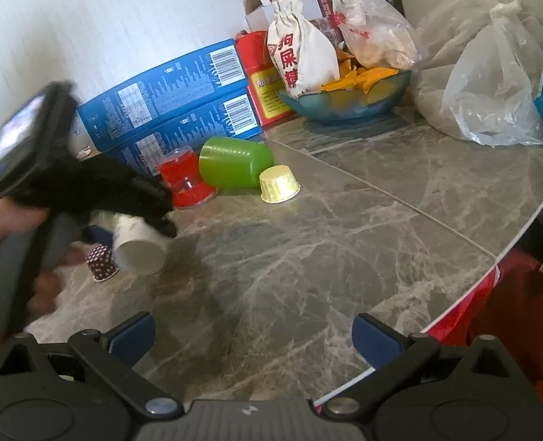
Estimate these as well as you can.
The distance from the camera to the grey marble counter at pixel (341, 255) is 10.2 in.
Of the two, the spot at (389, 174) and the spot at (368, 79), the farther is the spot at (368, 79).
The estimated depth of the spot at (410, 238) from the camera is 9.8 in.
In camera coordinates, the spot at (482, 304) has a depth of 15.3 in.
The distance separating the grey marble counter at pixel (341, 255) and the spot at (220, 133) is roughly 16.0 in.
Relative to the camera, the spot at (220, 133) sits at a depth of 22.7 in.
